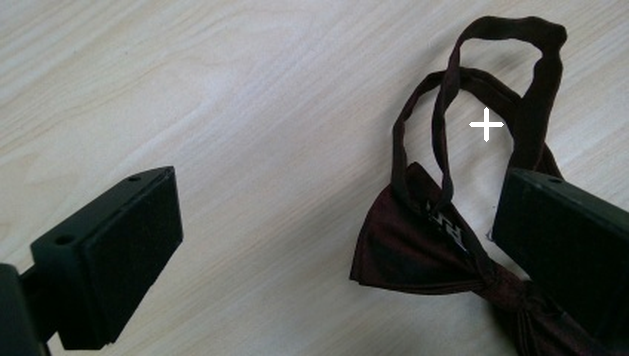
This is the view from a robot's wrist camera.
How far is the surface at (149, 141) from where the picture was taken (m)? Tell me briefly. 0.157 meters.
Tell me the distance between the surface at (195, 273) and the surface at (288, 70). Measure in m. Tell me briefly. roughly 0.106 meters
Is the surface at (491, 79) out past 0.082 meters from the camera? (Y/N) Y
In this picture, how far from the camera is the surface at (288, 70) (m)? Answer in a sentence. The depth is 0.154 meters.
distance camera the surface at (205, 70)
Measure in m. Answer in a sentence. The depth is 0.157 meters.
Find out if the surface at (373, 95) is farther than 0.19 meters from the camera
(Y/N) N
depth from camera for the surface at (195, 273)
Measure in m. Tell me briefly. Maybe 0.151 meters.
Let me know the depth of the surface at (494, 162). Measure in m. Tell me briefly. 0.147 meters or so.
